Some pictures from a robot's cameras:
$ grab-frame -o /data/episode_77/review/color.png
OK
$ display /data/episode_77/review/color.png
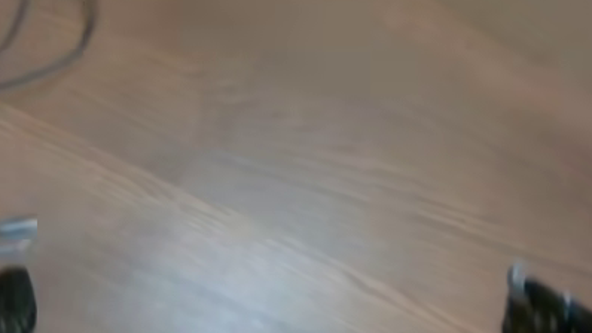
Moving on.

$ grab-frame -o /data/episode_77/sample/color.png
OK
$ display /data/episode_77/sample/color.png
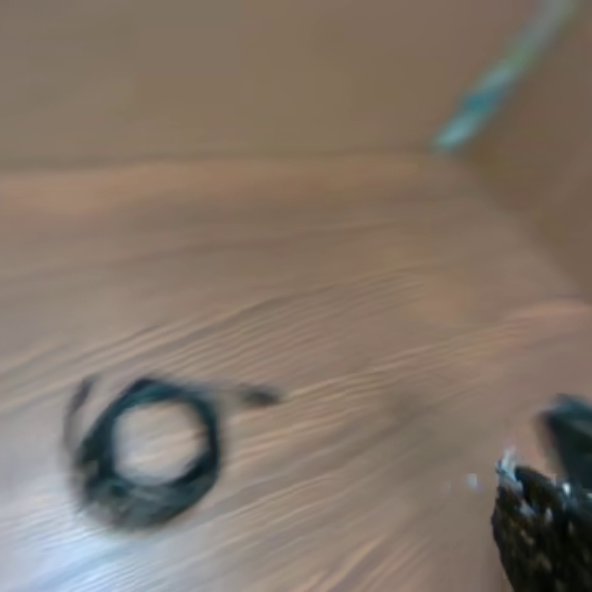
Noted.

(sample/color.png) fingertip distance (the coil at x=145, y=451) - 0.411 meters
